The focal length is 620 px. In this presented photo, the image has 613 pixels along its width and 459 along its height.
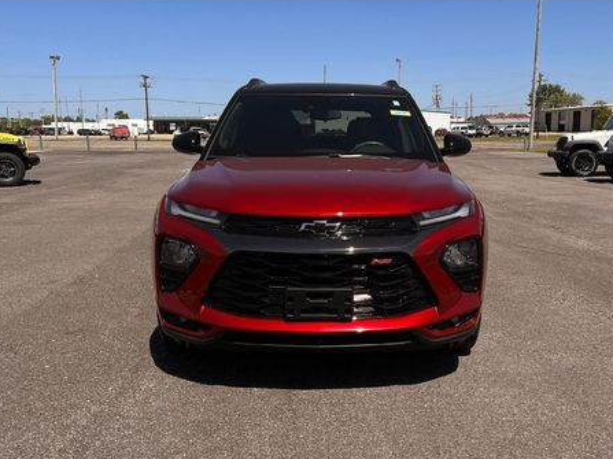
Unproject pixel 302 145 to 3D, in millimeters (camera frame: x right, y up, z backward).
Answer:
(-27, 580, -4321)

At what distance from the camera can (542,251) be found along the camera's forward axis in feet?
23.5

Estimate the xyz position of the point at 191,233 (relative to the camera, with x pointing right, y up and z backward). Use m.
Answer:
(-0.58, -0.02, -3.17)

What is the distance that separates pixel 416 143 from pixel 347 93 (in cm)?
70

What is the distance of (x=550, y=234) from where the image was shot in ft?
27.2

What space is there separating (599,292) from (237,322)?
12.1 ft

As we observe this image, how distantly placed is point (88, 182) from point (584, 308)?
1486cm

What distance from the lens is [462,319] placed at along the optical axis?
318 centimetres

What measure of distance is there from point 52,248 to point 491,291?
510cm

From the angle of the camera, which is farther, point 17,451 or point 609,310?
point 609,310

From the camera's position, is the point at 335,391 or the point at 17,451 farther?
the point at 335,391

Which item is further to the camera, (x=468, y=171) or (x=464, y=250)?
(x=468, y=171)

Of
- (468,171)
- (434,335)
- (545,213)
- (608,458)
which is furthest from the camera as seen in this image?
(468,171)

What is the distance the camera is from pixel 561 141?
1936 cm

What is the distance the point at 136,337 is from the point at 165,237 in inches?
47.5

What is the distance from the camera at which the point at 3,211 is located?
1112 centimetres

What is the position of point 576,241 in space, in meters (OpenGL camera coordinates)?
(3.43, -0.16, -7.74)

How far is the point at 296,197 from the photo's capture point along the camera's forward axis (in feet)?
10.2

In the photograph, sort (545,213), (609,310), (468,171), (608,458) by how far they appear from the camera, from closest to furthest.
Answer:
(608,458) → (609,310) → (545,213) → (468,171)

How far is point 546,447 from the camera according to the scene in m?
2.69

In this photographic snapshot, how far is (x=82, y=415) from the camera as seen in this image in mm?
3057

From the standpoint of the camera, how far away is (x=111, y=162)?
2812 centimetres

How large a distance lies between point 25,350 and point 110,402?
1.11 metres
